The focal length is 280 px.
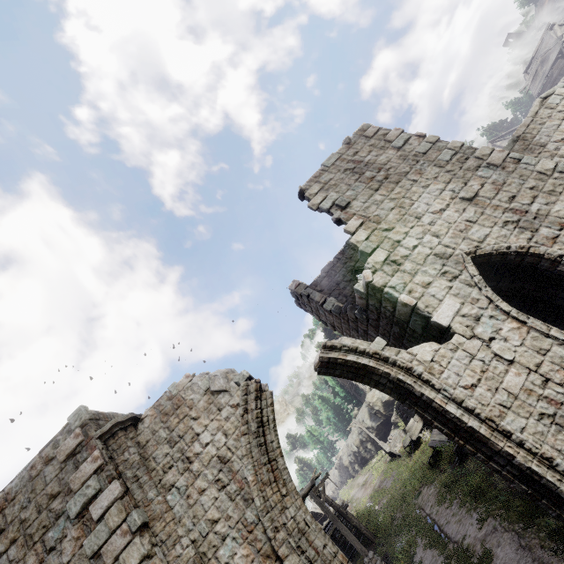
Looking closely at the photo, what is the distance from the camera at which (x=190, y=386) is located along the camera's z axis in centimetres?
713

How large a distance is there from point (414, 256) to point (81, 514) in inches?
376

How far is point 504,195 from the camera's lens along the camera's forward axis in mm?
7738

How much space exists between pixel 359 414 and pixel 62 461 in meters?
41.2

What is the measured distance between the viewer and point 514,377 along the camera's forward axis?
18.2ft

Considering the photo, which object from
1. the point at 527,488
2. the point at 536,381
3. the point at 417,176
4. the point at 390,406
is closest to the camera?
the point at 527,488

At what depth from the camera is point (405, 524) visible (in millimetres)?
14664

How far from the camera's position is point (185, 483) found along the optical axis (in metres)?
6.02

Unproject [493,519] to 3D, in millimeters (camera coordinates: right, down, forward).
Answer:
(6923, 7790, 9250)

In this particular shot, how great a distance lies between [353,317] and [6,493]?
1018 centimetres

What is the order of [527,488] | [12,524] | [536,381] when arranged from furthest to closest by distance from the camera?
[12,524] → [536,381] → [527,488]

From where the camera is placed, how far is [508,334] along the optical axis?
5.95 m

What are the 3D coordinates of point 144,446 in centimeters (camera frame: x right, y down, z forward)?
(-325, 387, 664)

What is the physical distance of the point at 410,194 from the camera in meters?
8.58

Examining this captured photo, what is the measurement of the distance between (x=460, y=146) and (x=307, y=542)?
1114 centimetres

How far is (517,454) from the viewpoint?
16.0 feet

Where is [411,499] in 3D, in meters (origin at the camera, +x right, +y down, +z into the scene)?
(7.48, 12.49, 16.22)

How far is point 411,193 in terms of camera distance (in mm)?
8578

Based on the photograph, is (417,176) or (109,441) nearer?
(109,441)

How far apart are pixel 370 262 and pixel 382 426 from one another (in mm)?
35352

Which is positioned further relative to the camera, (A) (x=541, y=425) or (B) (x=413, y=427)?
(B) (x=413, y=427)

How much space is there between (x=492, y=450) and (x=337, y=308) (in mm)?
6330

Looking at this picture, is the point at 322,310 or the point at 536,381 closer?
the point at 536,381
